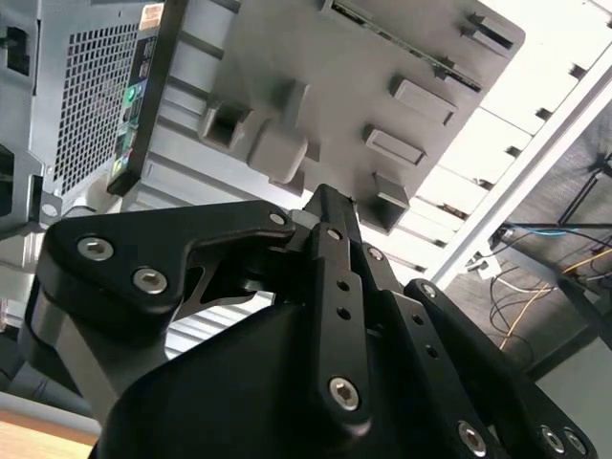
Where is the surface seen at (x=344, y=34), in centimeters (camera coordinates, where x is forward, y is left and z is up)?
(30.6, -3.3, 15.6)

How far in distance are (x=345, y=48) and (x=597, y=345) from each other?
180.6 centimetres

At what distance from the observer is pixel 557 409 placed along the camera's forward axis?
0.089 meters

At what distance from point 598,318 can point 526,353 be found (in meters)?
0.536

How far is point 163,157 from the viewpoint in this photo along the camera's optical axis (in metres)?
0.377

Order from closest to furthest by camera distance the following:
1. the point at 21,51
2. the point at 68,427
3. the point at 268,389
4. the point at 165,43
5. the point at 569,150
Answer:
the point at 268,389 → the point at 21,51 → the point at 165,43 → the point at 68,427 → the point at 569,150

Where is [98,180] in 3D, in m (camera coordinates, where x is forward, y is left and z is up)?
(0.313, 0.171, 0.039)

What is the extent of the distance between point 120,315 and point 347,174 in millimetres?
320

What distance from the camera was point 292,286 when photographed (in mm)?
114

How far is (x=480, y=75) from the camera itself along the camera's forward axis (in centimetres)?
31.7

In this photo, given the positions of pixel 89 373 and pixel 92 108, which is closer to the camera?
pixel 89 373

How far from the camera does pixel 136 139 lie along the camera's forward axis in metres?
0.347

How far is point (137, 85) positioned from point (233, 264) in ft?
0.852

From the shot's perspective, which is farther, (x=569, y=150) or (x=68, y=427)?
(x=569, y=150)

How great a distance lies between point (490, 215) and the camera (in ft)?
1.313

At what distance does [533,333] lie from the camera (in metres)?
1.610

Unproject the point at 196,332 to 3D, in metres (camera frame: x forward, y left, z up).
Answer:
(0.497, 0.142, -0.139)

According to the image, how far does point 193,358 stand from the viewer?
0.066 m

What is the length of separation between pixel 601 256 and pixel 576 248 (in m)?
0.104

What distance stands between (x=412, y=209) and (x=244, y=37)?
0.758 feet

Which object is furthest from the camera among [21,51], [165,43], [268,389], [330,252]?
[165,43]

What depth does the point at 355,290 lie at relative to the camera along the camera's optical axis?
0.314ft

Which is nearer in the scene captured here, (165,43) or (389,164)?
(165,43)
